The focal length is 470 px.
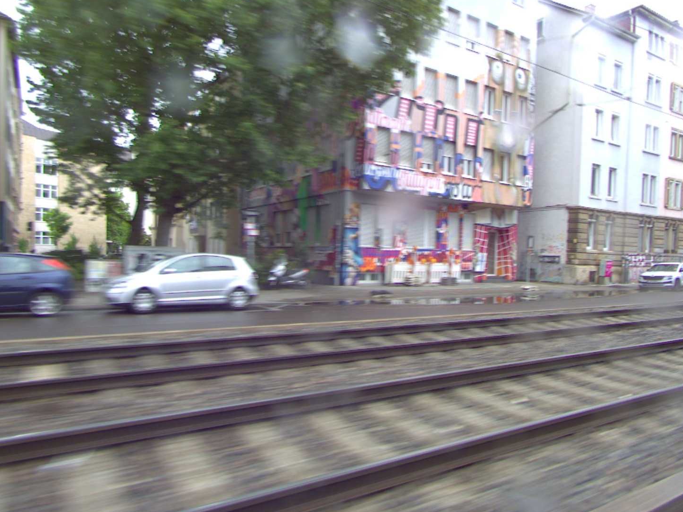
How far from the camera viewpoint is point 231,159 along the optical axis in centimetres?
1764

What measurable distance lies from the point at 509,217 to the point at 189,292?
22.1 m

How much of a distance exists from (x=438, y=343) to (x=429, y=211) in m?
18.5

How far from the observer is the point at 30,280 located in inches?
409

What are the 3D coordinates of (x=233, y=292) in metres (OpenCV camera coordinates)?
(-3.07, 0.98, 13.04)

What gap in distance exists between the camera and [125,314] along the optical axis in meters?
11.0

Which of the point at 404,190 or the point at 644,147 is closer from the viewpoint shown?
the point at 404,190

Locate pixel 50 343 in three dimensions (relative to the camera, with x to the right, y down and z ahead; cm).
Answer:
(-433, 125, 667)

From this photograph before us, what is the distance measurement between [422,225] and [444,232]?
1.47m

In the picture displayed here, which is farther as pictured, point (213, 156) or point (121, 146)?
point (121, 146)

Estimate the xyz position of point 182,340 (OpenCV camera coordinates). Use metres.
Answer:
(-2.35, 1.20, 6.75)

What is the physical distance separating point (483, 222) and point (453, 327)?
19.0 m

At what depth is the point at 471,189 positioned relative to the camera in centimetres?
2540

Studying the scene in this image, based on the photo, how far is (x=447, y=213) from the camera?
26.2 m

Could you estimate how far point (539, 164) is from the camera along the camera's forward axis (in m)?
30.8

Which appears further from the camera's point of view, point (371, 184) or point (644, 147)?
point (644, 147)

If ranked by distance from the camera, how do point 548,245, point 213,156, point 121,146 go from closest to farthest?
point 213,156
point 121,146
point 548,245

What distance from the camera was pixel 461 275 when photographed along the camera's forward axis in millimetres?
27008

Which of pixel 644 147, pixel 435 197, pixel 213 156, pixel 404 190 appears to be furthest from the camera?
pixel 644 147

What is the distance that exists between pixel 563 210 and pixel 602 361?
24.8m

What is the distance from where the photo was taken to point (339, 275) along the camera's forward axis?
73.2 ft

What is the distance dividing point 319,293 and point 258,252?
25.9 ft

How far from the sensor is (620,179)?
31.5 metres
